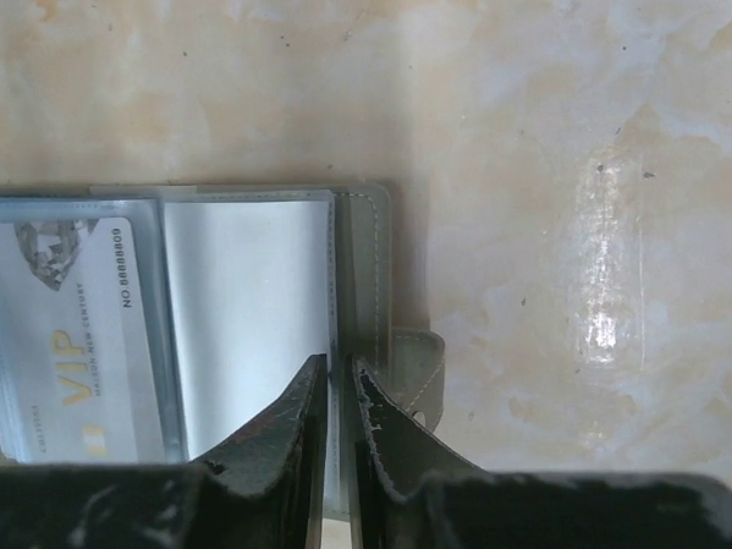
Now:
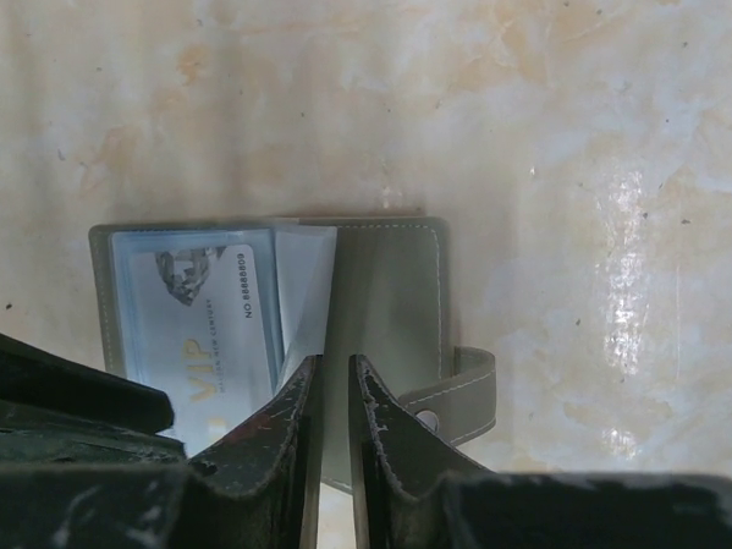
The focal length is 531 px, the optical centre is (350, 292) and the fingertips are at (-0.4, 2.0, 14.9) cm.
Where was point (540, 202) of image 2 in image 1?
[474, 154]
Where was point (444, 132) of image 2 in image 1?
[354, 70]
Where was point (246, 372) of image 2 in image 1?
[126, 371]
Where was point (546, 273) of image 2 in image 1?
[484, 242]
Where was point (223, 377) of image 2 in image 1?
[98, 377]
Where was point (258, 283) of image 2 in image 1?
[138, 265]
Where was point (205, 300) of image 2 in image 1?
[76, 284]
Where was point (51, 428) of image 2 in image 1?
out of view
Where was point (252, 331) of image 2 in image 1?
[132, 323]
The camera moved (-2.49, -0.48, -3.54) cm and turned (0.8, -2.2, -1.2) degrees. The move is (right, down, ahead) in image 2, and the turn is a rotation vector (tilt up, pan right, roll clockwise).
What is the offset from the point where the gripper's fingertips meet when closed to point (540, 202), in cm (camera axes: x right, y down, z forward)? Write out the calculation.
In image 1: (474, 154)
Lens distortion: small
With the camera's turn undone = (474, 154) rotated by (-0.8, 2.2, 1.2) degrees = (498, 163)
Shift in x = 498 - 540 = -42 px
Pixels from centre = 498 - 350 = 148 px
Depth = (focal length · move right - pixels from centre · move ahead) / shift = (531 · (-2.49) - 148 · (-3.54)) / (-42) = (-1322.19 - (-523.92)) / (-42) = -798.27 / (-42) = 19.0 cm
Right of the camera = (x - centre x) · depth / focal length = (540 - 350) · 19.0 / 531 = 6.8 cm
Down from the camera = (y - centre y) · depth / focal length = (202 - 292) · 19.0 / 531 = -3.2 cm
From the fingertips = (right, down, depth) - fingertips = (6.8, -3.2, 19.0) - (-0.4, 2.0, 14.9) = (7.2, -5.2, 4.1) cm
Would closing now pinch that exact spot? no
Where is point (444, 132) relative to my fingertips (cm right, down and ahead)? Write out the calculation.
In image 1: (354, 70)
Lens distortion: small
With the camera's turn undone = (354, 70) rotated by (-0.8, 2.2, 1.2) degrees = (379, 79)
Shift in x = 379 - 444 = -65 px
Pixels from centre = 379 - 350 = 29 px
Depth = (focal length · move right - pixels from centre · move ahead) / shift = (531 · (-2.49) - 29 · (-3.54)) / (-65) = (-1322.19 - (-102.66)) / (-65) = -1219.53 / (-65) = 18.8 cm
Right of the camera = (x - centre x) · depth / focal length = (444 - 350) · 18.8 / 531 = 3.3 cm
Down from the camera = (y - centre y) · depth / focal length = (132 - 292) · 18.8 / 531 = -5.7 cm
From the fingertips = (right, down, depth) - fingertips = (3.3, -5.7, 18.8) - (-0.4, 2.0, 14.9) = (3.7, -7.7, 3.9) cm
Would closing now pinch that exact spot? no
